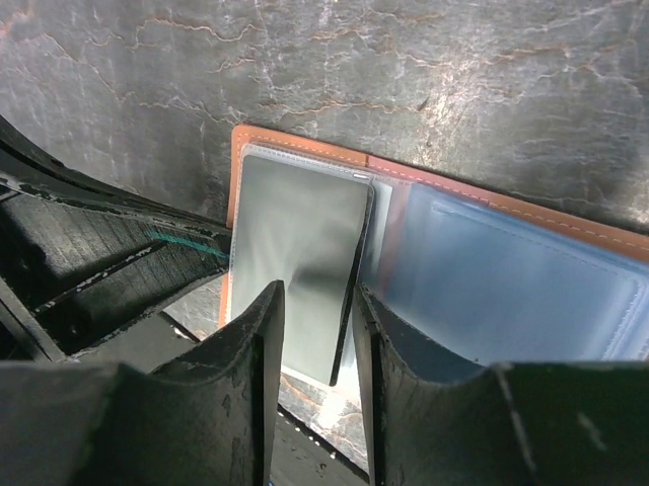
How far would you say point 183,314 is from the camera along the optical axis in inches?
9.17

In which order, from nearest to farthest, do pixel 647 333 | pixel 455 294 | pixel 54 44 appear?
pixel 647 333 → pixel 455 294 → pixel 54 44

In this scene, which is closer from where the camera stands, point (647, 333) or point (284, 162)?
point (647, 333)

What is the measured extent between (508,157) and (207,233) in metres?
0.11

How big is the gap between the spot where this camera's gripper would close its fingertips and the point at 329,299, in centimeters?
0.8

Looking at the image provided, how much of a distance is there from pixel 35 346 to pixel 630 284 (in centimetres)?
19.1

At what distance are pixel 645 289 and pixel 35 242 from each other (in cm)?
19.0

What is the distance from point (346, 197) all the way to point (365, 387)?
6.4 centimetres

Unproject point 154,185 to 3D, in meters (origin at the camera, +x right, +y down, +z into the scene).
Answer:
(-0.089, -0.031, 0.209)

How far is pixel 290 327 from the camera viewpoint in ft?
0.55

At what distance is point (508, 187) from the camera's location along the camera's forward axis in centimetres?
11.5

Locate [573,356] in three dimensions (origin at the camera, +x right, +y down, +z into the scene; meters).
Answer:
(0.074, 0.033, 0.115)

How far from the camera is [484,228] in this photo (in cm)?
12.1

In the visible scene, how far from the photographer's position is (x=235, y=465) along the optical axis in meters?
0.07

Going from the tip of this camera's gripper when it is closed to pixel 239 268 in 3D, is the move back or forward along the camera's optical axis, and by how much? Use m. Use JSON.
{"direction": "forward", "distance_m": 0.023}

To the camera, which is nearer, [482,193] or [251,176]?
[482,193]

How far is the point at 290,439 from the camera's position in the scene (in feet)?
0.69

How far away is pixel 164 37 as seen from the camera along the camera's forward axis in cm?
17.3

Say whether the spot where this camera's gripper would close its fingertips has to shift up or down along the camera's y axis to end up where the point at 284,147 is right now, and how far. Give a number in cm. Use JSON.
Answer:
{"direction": "up", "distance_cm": 5.5}

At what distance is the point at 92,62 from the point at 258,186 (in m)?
0.13

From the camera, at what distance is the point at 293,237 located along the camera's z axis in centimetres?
15.4

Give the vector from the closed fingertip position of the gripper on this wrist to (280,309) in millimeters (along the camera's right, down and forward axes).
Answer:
(-12, 4, -16)

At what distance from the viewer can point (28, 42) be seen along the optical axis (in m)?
0.23

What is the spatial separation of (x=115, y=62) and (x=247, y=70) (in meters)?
0.09

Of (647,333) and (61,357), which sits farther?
(61,357)

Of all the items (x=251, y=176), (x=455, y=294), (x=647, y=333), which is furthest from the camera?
(x=251, y=176)

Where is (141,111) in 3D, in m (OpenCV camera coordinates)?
(-0.090, -0.066, 0.197)
